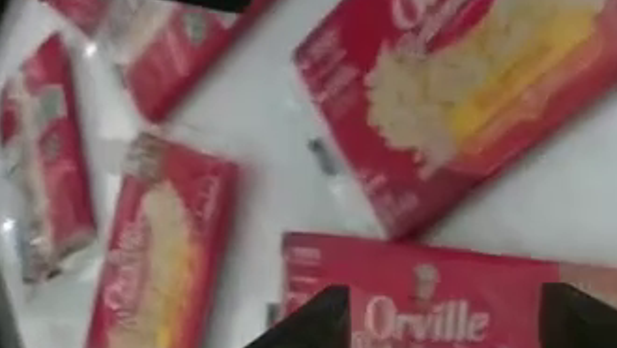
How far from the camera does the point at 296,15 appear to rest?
1.020ft

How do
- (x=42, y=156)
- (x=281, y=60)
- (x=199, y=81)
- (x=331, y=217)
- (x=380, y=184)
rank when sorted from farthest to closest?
1. (x=42, y=156)
2. (x=199, y=81)
3. (x=281, y=60)
4. (x=331, y=217)
5. (x=380, y=184)

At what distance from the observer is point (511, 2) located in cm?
21.5

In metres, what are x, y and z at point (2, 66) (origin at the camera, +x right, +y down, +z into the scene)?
(-0.263, -0.093, 0.565)

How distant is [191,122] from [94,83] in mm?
119

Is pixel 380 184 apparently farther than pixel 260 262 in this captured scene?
No

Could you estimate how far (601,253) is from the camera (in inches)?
7.58

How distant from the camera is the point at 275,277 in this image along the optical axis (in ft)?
0.988

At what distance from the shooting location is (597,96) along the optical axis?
0.193 metres

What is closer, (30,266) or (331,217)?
(331,217)

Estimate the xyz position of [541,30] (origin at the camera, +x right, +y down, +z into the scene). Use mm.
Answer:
(82, -50, 205)

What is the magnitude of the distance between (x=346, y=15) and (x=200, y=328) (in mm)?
180

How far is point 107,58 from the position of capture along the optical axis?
0.435 metres

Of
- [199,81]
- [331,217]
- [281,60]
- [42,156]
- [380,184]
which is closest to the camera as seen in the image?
[380,184]

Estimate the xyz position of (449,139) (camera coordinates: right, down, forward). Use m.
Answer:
(0.055, -0.013, 0.229)

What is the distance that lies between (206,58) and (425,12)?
147mm

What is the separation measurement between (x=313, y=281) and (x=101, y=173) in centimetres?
22.0

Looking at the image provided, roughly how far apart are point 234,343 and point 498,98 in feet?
0.619

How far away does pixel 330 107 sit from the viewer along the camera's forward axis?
274 mm

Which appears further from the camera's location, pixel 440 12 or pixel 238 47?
pixel 238 47

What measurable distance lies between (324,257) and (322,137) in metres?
0.061

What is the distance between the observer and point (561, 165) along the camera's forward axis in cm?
20.6

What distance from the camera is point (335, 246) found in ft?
0.839
